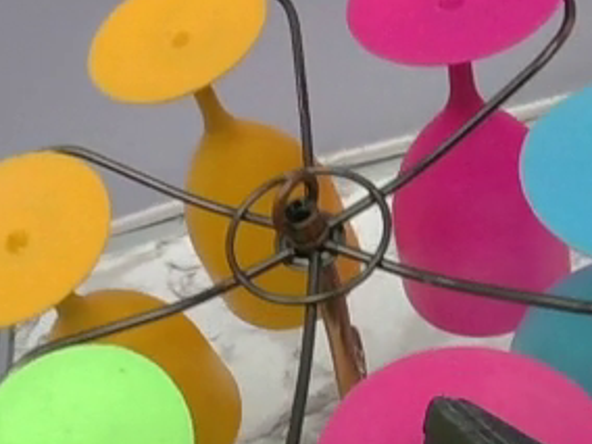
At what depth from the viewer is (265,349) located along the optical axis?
636 mm

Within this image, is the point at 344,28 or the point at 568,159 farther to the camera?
the point at 344,28

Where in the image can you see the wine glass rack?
(305, 224)

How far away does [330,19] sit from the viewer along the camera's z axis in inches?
25.74

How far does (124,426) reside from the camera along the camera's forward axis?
22.6cm

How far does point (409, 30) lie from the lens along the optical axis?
0.299 metres

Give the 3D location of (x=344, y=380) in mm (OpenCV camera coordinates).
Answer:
(18, 60, 306)

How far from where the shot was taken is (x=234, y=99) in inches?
27.34

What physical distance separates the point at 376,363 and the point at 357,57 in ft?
0.815

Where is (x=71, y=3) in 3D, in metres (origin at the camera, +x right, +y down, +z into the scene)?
(-0.165, -0.159, 0.607)

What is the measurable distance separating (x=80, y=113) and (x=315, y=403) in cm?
30.7

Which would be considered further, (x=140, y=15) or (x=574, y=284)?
(x=140, y=15)

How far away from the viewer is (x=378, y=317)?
2.065ft

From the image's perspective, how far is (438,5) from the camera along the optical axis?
306 mm

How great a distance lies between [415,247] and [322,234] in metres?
0.109

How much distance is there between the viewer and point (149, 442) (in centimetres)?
22.1

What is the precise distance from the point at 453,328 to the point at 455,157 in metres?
0.095

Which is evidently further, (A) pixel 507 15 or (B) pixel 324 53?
(B) pixel 324 53
